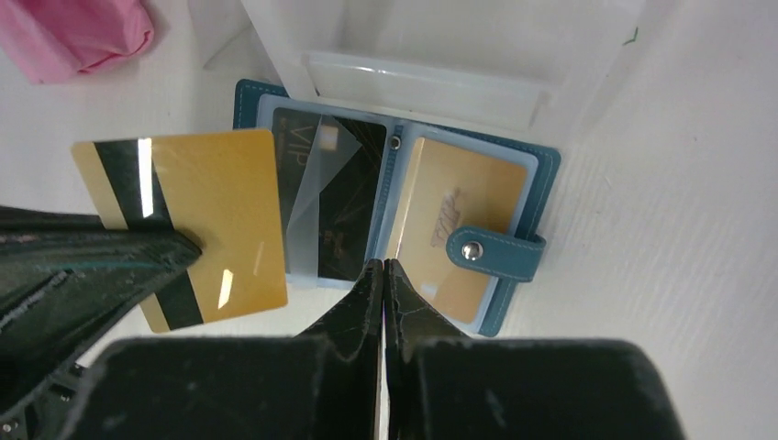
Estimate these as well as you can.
Prompt: Should a person facing the camera turn right to look at the pink cloth @ (x=66, y=37)?
Response: yes

Prompt: Which way should the gripper move sideways to back away from the gold card @ (x=187, y=183), right or left, from the camera's view?
Response: right

